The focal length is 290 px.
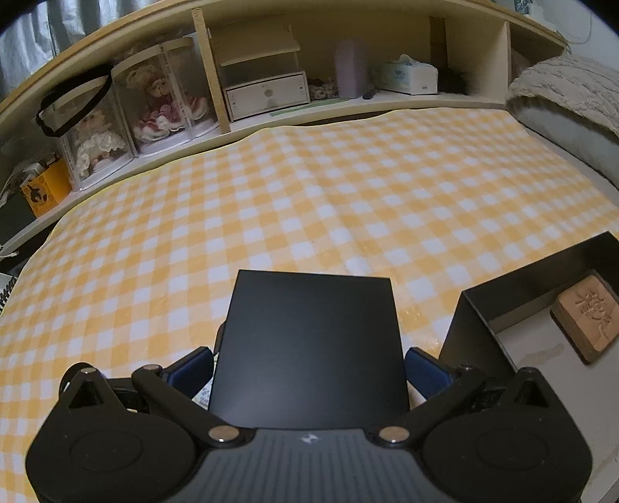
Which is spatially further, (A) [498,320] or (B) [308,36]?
(B) [308,36]

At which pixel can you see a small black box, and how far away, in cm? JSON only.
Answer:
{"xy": [310, 341], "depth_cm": 14.4}

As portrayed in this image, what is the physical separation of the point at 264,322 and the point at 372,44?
77.9 cm

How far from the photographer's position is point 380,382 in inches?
5.11

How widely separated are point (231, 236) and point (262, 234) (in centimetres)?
3.2

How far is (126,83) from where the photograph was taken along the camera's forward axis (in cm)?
38.9

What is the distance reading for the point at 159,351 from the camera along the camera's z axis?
197 mm

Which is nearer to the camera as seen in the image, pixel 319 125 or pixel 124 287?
pixel 124 287

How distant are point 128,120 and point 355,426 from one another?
2.106ft

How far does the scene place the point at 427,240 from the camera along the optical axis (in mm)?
249

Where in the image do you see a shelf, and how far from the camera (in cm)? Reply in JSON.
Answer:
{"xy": [322, 112], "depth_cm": 45.2}

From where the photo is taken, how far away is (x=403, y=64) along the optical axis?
1.597ft

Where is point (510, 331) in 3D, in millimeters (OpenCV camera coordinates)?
(150, 36, 176)

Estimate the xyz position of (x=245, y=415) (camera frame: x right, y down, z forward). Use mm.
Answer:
(-28, 59, 117)

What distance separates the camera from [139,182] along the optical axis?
0.392 m

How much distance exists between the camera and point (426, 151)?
360 millimetres

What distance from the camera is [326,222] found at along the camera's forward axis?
27.4cm

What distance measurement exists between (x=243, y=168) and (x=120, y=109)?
0.356 meters

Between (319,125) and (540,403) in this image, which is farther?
(319,125)
